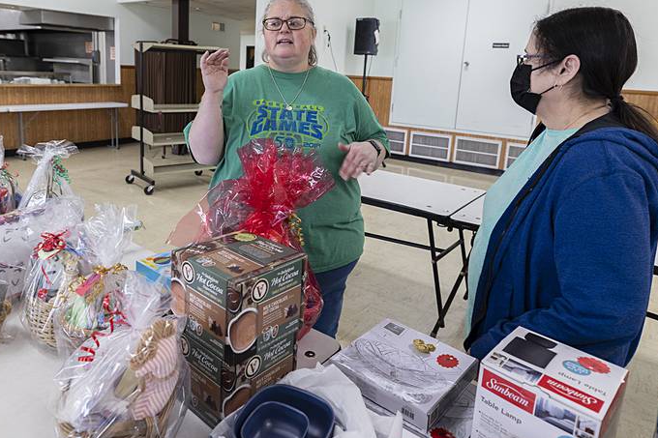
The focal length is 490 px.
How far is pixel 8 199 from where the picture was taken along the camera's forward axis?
4.94 feet

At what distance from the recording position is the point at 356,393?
756 millimetres

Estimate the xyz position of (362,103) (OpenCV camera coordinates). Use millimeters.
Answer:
(112, -385, 1642)

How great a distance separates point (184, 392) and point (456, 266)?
10.8 ft

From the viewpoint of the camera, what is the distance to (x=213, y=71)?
1.33 m

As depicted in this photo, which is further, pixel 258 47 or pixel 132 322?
pixel 258 47

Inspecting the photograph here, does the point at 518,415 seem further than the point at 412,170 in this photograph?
No

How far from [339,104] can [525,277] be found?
811 mm

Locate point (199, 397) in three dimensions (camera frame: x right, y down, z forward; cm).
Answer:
(-23, 32, 87)

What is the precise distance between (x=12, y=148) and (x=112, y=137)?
1543 mm

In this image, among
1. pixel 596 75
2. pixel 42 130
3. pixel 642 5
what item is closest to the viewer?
pixel 596 75

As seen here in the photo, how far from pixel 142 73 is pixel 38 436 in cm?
517

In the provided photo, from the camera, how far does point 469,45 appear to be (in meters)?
7.16

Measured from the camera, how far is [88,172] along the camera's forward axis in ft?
20.2

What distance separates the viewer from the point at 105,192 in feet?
17.4

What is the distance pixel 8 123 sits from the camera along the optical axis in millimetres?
6749

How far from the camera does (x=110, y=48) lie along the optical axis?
8022 millimetres

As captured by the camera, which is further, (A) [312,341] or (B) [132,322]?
(A) [312,341]

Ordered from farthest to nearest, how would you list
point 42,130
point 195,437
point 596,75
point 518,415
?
1. point 42,130
2. point 596,75
3. point 195,437
4. point 518,415

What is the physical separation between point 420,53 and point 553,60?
699cm

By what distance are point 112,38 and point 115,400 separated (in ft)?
28.3

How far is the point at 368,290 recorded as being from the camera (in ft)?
10.9

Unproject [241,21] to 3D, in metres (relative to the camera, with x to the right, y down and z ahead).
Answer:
(-1.79, -4.04, 10.09)
